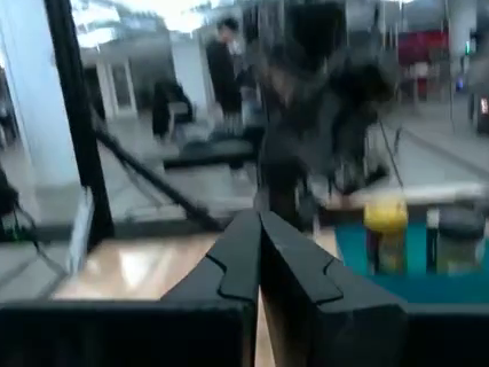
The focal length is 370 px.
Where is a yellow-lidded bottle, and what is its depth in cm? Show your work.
Location: (386, 211)
Opposite edges: (367, 236), (404, 236)
Size in the image = 404 − 367 = 37 px
Physical size ≈ 4.3 cm
Depth = focal length × physical size ÷ size in the image = 370 × 4.3 ÷ 37 = 43.0 cm
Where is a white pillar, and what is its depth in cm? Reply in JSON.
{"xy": [20, 12], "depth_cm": 350.0}
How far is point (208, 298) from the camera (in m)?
0.059
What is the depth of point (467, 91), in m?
4.488
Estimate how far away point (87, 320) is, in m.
0.035
